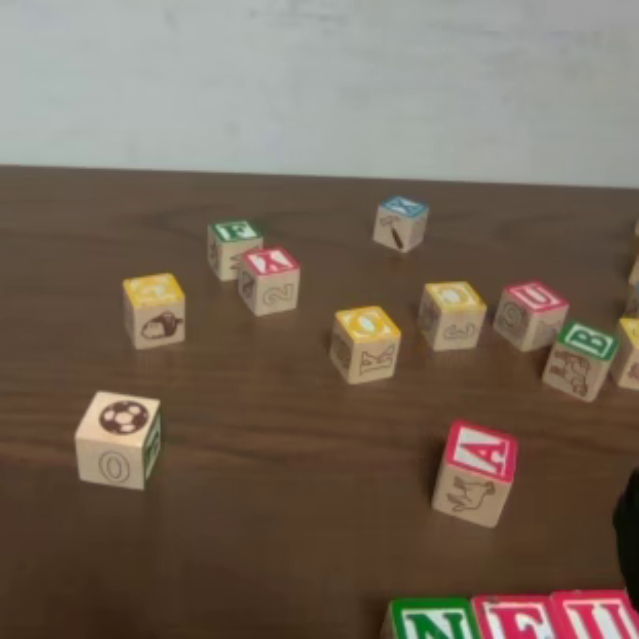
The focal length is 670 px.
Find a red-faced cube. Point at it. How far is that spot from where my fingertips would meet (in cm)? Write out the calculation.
Where the fingertips would meet: pixel (282, 506), depth ≈ 9.5 cm
Red-faced cube: pixel (268, 266), depth ≈ 42.1 cm
Ahead = object depth − fingertip depth = 42.1 − 9.5 = 32.6 cm
Right of the fingertips ≈ -1.2 cm
Down from the fingertips ≈ -3.6 cm
Total distance = √(ahead² + right² + down²) = √(32.6² + (-1.2)² + (-3.6)²) = 32.8 cm
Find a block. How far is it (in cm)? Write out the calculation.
Position in the image: (116, 436)
Edge pixels: (111, 484), (125, 394)
Size in pixels = √((125 − 111)² + (484 − 394)²) = 91 px
Physical size ≈ 4.0 cm
Distance = focal length × physical size / size in pixels = 670 × 4.0 / 91 = 29.5 cm
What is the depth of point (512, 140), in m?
0.638
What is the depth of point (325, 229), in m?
0.542
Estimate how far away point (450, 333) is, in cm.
40.4
